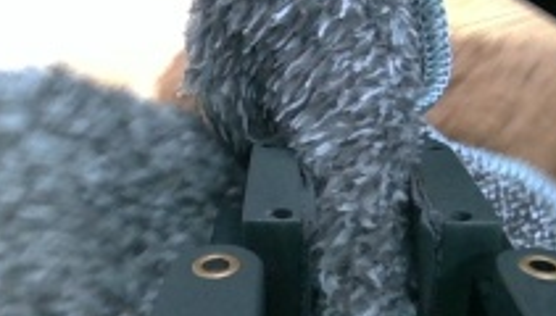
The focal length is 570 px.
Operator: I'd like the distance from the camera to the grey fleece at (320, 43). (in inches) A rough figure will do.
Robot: about 4 in
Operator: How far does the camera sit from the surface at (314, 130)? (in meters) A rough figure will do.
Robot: about 0.10 m
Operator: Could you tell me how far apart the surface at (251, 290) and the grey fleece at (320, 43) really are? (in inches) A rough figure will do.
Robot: about 2 in
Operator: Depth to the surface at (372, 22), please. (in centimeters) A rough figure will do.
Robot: about 10 cm
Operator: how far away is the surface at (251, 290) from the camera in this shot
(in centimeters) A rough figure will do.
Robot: about 7 cm
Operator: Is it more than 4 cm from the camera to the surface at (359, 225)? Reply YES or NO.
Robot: YES
